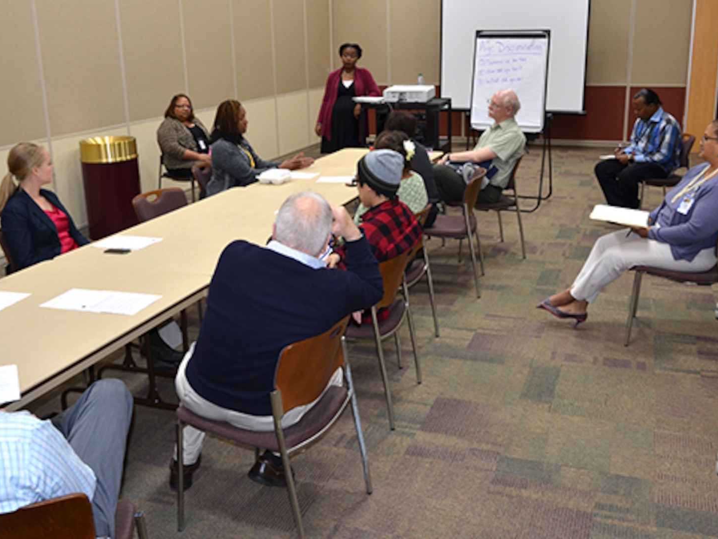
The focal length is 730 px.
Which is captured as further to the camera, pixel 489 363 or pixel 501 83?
pixel 501 83

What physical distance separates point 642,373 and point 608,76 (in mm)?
6935

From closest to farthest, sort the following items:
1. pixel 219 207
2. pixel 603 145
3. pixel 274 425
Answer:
pixel 274 425, pixel 219 207, pixel 603 145

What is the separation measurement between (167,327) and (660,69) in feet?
26.1

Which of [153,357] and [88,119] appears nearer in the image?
[153,357]

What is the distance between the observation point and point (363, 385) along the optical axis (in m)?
3.56

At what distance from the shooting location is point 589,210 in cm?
682

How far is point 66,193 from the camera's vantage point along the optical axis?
20.0 feet

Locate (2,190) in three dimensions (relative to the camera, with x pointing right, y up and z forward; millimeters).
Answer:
(-1715, 378, 3426)

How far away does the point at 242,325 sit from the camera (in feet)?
7.15

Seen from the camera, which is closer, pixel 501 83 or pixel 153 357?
pixel 153 357

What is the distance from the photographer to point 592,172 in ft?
27.8

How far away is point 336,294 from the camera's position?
225cm

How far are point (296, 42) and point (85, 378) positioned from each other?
7081 millimetres

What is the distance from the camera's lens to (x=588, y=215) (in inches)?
264

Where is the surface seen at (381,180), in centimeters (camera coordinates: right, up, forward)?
(10, 39, 322)

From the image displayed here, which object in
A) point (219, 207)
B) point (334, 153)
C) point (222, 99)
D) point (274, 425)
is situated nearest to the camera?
point (274, 425)

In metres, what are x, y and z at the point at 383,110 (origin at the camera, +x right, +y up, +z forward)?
(0.25, 1.64, 7.55)

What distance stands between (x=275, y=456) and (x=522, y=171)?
637 centimetres

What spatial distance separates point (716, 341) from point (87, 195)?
15.8ft

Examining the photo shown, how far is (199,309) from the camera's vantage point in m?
4.30

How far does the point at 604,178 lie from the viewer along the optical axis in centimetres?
635

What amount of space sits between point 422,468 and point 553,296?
6.07 ft
